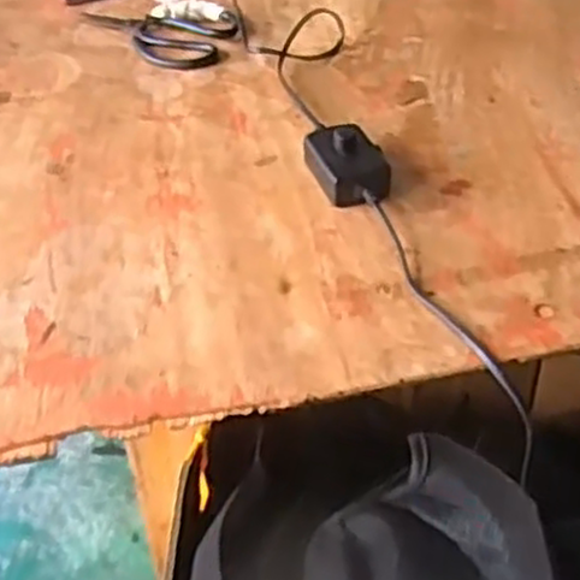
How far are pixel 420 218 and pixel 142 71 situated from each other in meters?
0.344

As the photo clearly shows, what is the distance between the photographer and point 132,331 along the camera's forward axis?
1.984 ft

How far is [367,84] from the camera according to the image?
816mm

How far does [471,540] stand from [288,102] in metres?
0.410

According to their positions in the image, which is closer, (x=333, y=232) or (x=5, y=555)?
(x=333, y=232)

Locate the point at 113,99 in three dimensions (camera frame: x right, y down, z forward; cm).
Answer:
(-16.5, -17.9, 81.6)

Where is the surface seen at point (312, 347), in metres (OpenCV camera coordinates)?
(0.014, 0.036, 0.586)

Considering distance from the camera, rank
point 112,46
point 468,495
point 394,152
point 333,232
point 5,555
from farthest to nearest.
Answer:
1. point 5,555
2. point 112,46
3. point 394,152
4. point 333,232
5. point 468,495

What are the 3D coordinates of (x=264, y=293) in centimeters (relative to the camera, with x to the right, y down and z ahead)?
(-1.8, 0.1, 62.2)

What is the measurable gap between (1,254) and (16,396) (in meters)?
0.141

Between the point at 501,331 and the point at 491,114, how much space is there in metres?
0.258

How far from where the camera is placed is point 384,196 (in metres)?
0.691

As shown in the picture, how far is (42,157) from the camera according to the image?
0.752 metres

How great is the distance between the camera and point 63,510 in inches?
54.08

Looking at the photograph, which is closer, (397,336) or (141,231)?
(397,336)

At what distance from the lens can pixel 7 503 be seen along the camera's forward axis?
54.65 inches

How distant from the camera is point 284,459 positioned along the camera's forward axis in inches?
28.19

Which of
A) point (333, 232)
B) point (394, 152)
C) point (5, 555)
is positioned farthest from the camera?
point (5, 555)

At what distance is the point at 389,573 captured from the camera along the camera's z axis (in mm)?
559

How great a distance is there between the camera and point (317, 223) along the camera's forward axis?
2.201 feet

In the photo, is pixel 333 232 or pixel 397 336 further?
pixel 333 232

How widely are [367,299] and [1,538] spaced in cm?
94.6

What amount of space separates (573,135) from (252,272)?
309 millimetres
